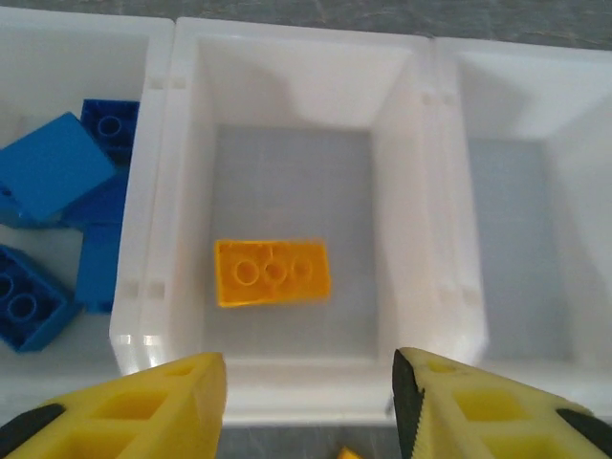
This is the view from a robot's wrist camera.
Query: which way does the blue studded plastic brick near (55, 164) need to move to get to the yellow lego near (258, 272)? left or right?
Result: right
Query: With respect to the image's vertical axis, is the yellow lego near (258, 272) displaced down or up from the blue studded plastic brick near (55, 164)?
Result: down
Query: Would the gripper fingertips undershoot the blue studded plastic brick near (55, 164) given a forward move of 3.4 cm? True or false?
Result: true
